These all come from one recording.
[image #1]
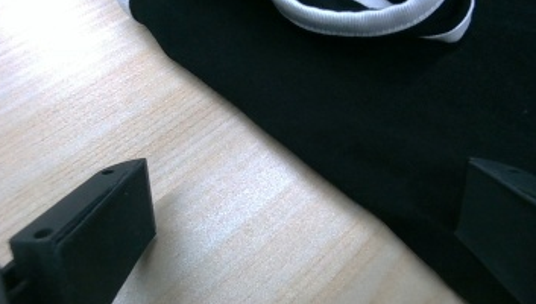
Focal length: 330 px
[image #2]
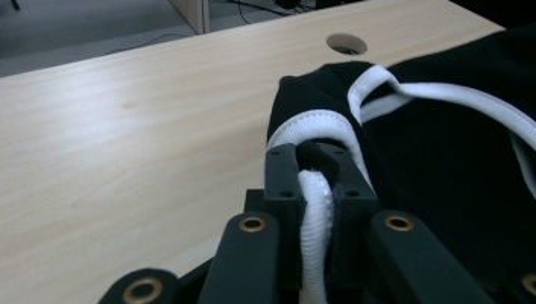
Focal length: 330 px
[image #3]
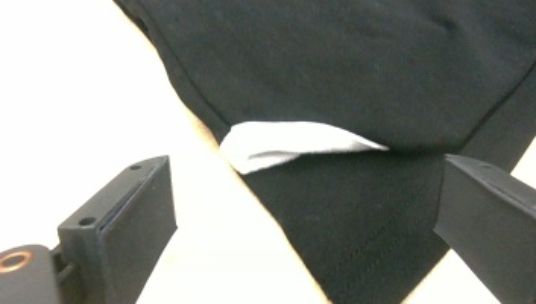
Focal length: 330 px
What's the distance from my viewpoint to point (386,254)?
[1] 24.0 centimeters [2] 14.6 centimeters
2
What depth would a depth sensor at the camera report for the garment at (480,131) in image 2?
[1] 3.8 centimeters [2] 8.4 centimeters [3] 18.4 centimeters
3
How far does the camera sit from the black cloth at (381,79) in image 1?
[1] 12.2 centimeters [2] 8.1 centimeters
1
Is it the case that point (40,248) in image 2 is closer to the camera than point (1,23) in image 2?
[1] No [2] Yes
2
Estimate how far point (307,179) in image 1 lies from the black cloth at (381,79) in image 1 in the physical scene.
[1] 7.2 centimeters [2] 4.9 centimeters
2
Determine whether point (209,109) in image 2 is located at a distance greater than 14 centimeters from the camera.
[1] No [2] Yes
2
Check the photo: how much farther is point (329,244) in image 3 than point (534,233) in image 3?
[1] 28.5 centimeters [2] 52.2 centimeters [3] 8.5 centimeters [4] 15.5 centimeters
3
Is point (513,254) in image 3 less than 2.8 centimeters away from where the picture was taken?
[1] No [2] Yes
1
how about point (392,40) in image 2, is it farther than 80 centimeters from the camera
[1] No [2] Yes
1
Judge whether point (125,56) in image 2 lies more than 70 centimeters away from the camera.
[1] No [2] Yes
1
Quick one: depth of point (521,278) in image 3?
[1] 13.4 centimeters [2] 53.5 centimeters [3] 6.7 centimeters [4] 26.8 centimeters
3
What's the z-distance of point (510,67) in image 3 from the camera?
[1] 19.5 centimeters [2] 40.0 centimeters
1
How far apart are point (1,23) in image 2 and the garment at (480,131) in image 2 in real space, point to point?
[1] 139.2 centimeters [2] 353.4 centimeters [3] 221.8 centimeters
3
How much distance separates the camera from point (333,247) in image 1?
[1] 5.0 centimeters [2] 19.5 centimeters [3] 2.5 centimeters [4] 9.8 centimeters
4
